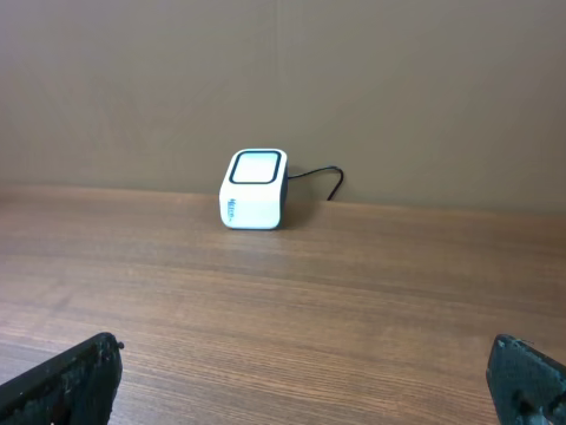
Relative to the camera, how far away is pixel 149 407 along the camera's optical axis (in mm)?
300

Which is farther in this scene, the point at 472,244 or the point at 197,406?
the point at 472,244

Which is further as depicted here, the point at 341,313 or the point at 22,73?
the point at 22,73

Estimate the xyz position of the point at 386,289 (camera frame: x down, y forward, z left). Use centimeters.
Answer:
(8.4, 41.3, -11.3)

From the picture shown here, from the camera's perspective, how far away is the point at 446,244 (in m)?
0.490

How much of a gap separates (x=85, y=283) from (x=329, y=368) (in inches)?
12.38

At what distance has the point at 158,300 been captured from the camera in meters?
0.426

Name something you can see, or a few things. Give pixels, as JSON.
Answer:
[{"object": "black cable", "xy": [340, 182]}]

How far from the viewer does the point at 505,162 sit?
0.556 metres

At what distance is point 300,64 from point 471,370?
1.536ft

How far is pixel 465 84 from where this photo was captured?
20.80 inches

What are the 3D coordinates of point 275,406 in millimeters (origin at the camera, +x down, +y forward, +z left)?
(148, 291, 5)

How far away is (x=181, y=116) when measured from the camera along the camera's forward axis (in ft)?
2.213

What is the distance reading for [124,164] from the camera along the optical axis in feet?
2.464

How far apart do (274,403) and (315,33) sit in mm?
489

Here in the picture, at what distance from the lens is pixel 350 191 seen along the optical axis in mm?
647

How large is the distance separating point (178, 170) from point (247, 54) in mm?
250

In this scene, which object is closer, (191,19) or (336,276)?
(336,276)
